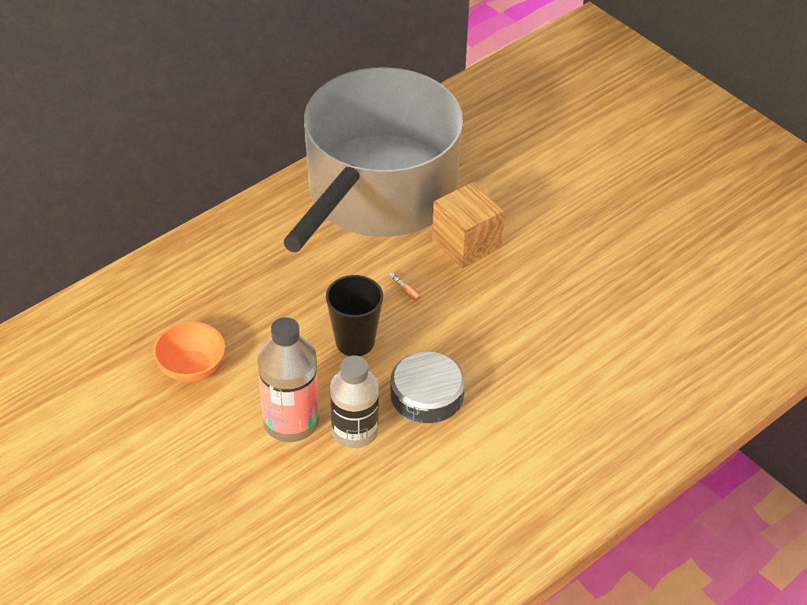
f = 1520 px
Input: What's the distance to the pot at [378, 139] from the camera position? (Unit: feet) Round it. Reply in plain English.
Output: 7 feet.
Input: Depth order question: does point [475, 577] come after the plug at [406, 287] going away from the camera?
Output: no
Input: Please tell me the depth of the cup at [355, 313] as seen from the camera. (Unit: feet) Round it. Reply in plain English.
Output: The cup at [355, 313] sits about 6 feet away.
